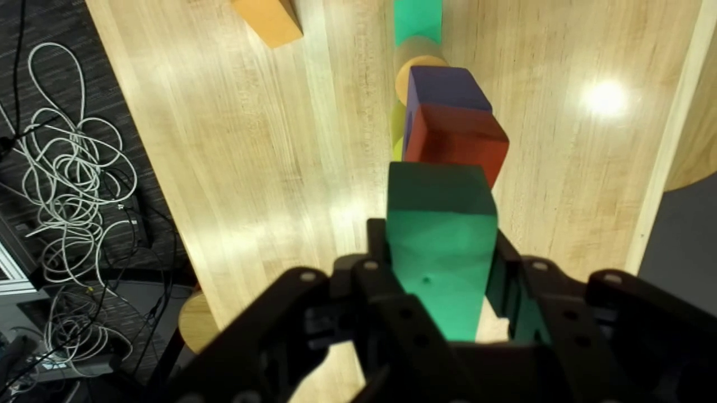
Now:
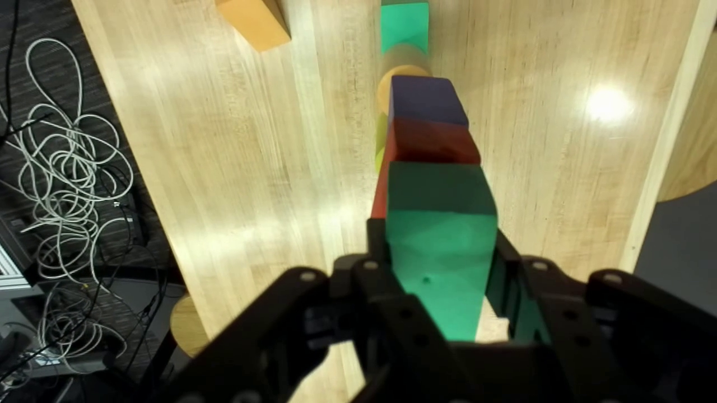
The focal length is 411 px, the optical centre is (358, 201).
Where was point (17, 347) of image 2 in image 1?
[25, 350]
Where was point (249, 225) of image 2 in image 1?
[261, 221]
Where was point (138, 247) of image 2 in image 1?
[142, 249]
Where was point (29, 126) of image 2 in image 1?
[32, 131]
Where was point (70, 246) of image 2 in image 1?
[75, 250]
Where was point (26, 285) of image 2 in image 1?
[31, 289]
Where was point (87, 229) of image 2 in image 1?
[92, 233]
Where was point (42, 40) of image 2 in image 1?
[44, 44]
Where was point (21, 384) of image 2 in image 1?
[27, 389]
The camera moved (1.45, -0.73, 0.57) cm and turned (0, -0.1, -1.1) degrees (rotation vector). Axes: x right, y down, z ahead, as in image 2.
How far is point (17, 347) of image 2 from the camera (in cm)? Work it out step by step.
Same point in image 1: (25, 350)
Lens distortion: small
Corrected for the turn = (25, 350) rotated by (0, 0.1, 1.1) degrees = (23, 343)
Shift in x = 23 - 17 = 6 px, too small to triangulate
Depth ≈ 179.6 cm
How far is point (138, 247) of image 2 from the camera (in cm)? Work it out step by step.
Same point in image 1: (142, 249)
Lens distortion: small
Corrected for the turn = (142, 249) rotated by (0, 0.1, 1.1) degrees = (142, 245)
Shift in x = 142 - 138 = 4 px, too small to triangulate
Depth ≈ 168.7 cm
